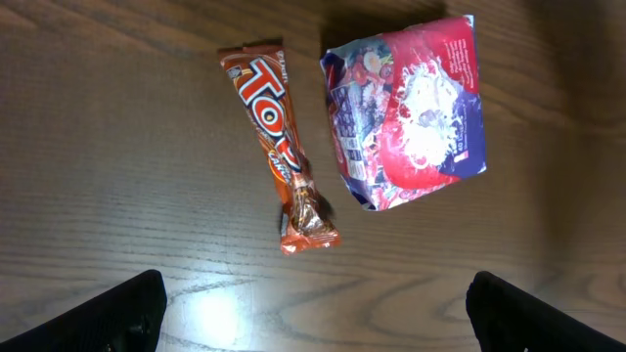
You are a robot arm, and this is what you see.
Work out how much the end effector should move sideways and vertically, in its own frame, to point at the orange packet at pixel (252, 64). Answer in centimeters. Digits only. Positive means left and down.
4.6, -4.4
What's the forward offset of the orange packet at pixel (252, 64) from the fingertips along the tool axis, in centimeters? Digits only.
17.6
